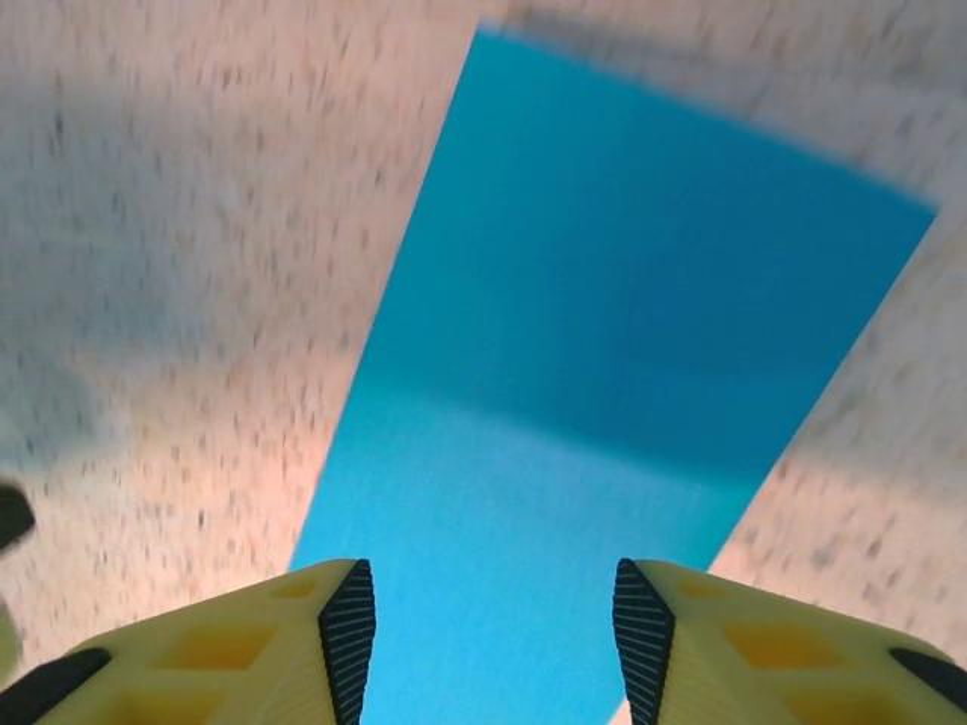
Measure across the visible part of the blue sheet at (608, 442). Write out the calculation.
Physical span ≈ 9.8 cm
Edges: (364, 352), (751, 495)
Span in the image = √((751 − 364)² + (495 − 352)²) = 413 px
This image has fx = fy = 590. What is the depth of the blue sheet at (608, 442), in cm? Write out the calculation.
Distance = focal length × physical span ÷ span in the image = 590 × 9.8 ÷ 413 = 14.0 cm
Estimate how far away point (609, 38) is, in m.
0.124
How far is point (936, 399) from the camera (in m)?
0.116
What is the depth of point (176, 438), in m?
0.178
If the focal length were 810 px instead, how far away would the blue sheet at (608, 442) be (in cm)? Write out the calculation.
Distance = focal length × physical span ÷ span in the image = 810 × 9.8 ÷ 413 = 19.2 cm
